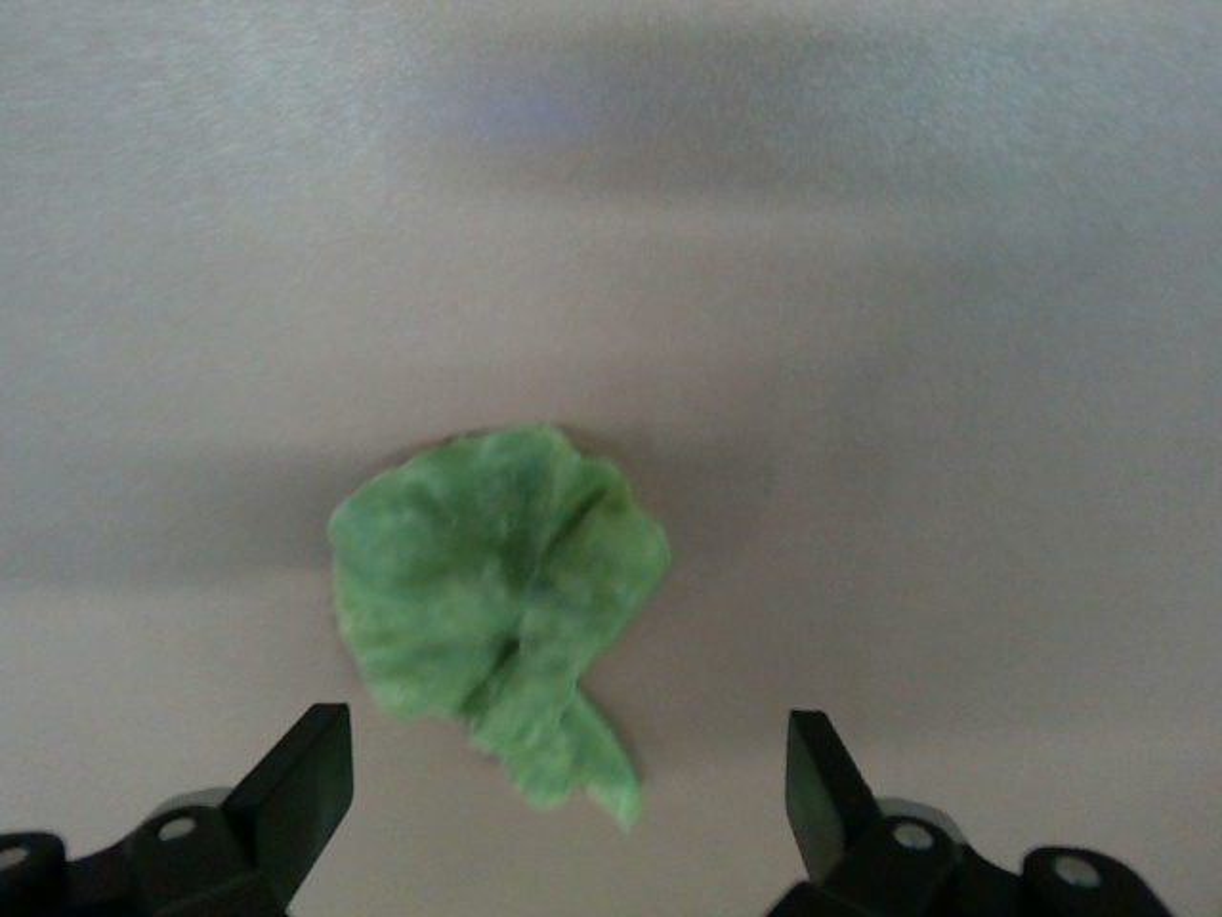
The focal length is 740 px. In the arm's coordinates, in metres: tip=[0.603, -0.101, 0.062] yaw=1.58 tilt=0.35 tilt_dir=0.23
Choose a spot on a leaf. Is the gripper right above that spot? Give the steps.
Leaf: at (499, 554)
Spot straight below the gripper: (565, 614)
Gap right in the image ≈ -0.017 m
Gap up in the image ≈ 0.014 m
Image right, in the arm's axes = (cos(yaw), sin(yaw)) = (cos(1.58), sin(1.58)) = (-0.009, 1.000)
Image up, in the arm's axes = (-sin(yaw), cos(yaw)) = (-1.000, -0.009)
Move = gap right × image right + gap up × image up = -0.017 × (-0.009, 1.000) + 0.014 × (-1.000, -0.009) = (-0.014, -0.017) m
Goal = tip + move = (0.603, -0.101) + (-0.014, -0.017) = (0.589, -0.118) m
Length of the move = √((-0.014)² + (-0.017)²) = 0.022 m
Lined up (within 0.02 m)? 0.022 ≥ 0.02, so no
